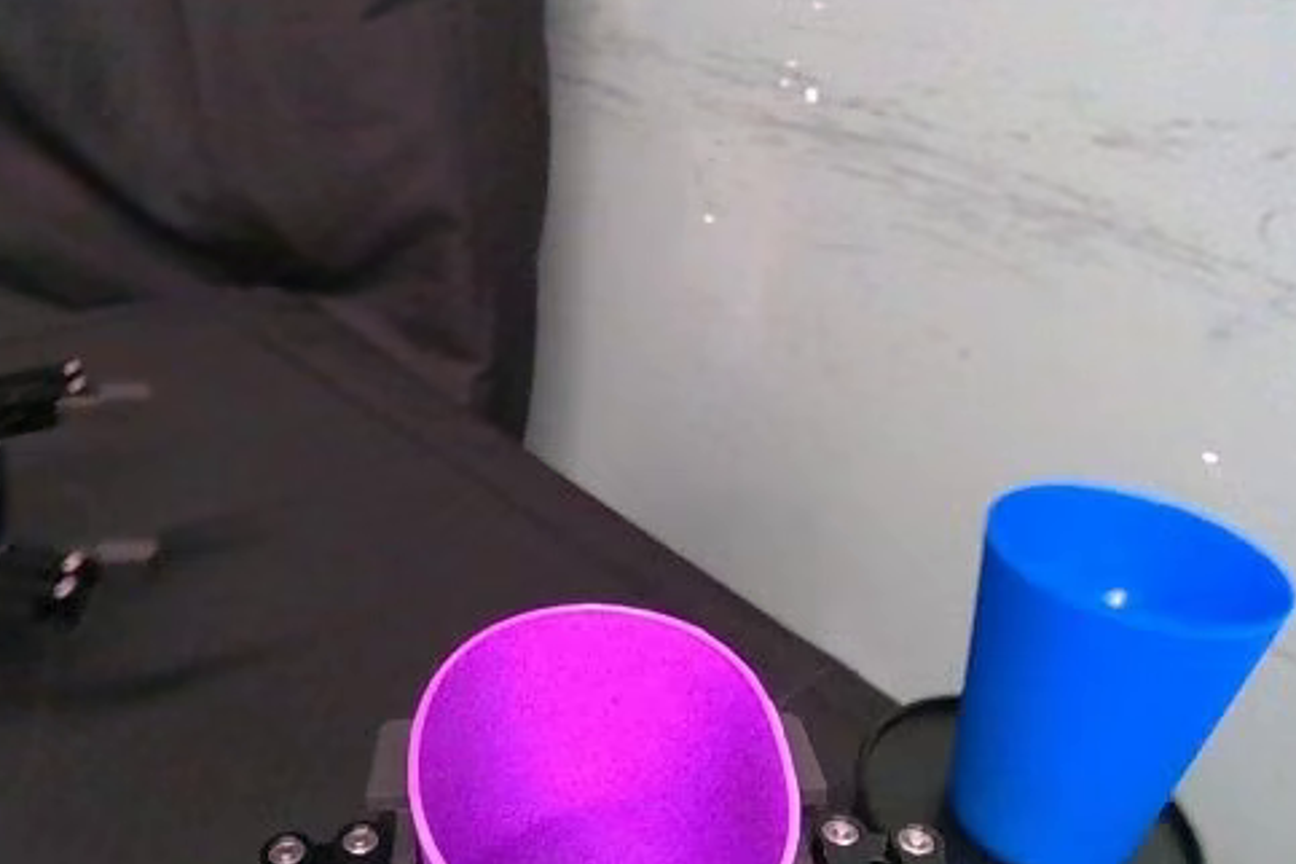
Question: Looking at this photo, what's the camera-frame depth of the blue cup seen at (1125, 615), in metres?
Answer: Approximately 0.214 metres.

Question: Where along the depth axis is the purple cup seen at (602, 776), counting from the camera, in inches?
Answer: Approximately 6.8 inches.

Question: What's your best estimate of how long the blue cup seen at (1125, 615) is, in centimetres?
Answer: Approximately 9.5 centimetres.

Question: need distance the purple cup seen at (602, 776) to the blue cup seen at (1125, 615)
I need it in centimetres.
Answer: Approximately 11.8 centimetres.

